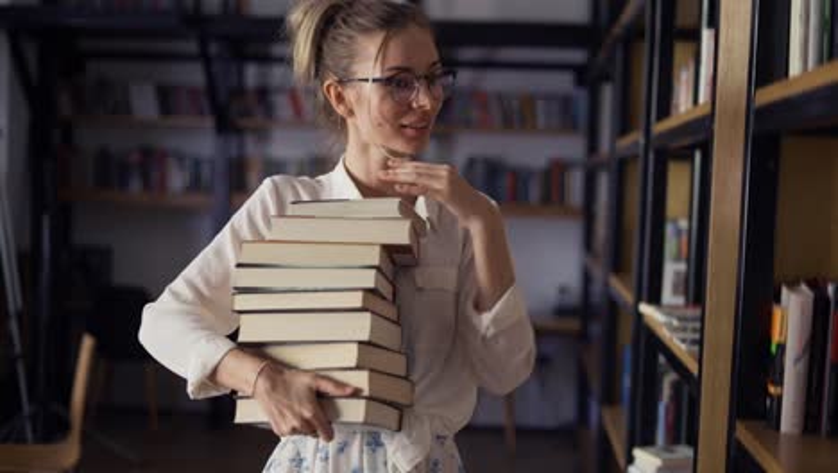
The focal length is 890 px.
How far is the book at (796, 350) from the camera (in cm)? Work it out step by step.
Edge pixels: (798, 284), (794, 435)
Real span ≈ 22.1 cm
Apparent span = √((798 - 794)² + (435 - 284)²) = 151 px
Depth = focal length × real span / apparent span = 890 × 22.1 / 151 = 130.3 cm
